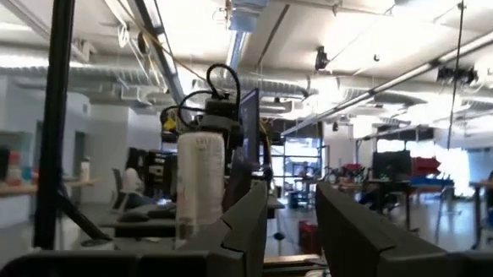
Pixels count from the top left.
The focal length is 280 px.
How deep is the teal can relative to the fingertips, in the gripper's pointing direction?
About 0.241 m.
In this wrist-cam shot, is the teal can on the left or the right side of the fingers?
Going by the photo, right.
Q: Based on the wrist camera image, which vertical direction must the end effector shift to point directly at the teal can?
In the picture, down.
